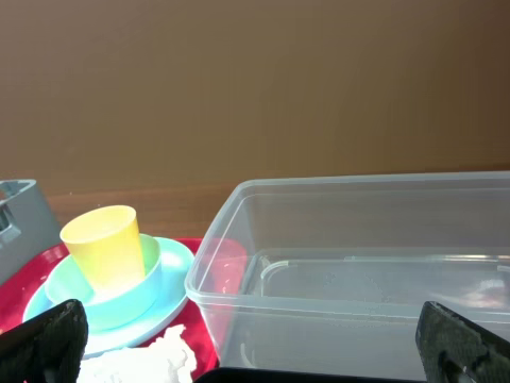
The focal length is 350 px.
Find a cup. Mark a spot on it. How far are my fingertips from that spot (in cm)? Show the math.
Where the fingertips would meet: pixel (251, 317), depth ≈ 9.5 cm
Cup: pixel (100, 235), depth ≈ 35.6 cm
Ahead = object depth − fingertip depth = 35.6 − 9.5 = 26.1 cm
Right of the fingertips ≈ -15.7 cm
Down from the fingertips ≈ 1.2 cm
Straight-line distance = √(ahead² + right² + down²) = √(26.1² + (-15.7)² + 1.2²) = 30.5 cm
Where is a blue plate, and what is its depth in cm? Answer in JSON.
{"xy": [138, 330], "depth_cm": 32.7}
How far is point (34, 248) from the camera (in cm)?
47.5
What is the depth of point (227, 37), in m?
0.53
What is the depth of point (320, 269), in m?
0.38
